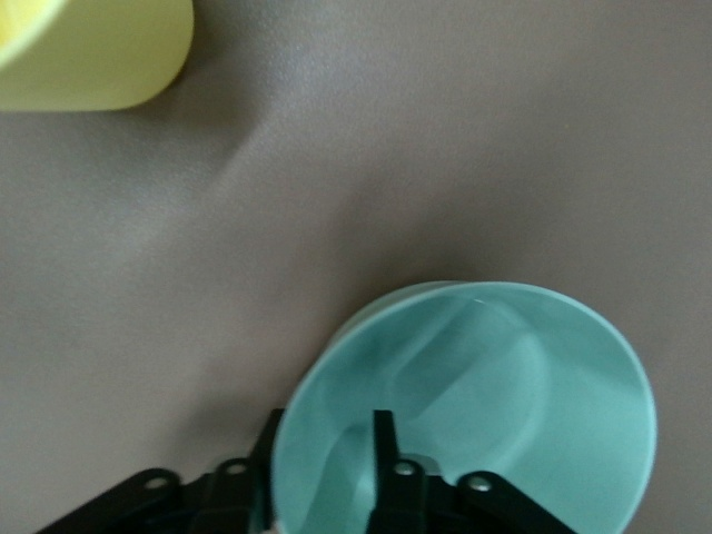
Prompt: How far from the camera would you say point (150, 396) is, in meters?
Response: About 0.15 m from the camera.

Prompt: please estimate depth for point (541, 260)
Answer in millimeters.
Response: That's 157 mm.

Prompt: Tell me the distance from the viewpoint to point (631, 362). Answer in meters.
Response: Its depth is about 0.13 m.

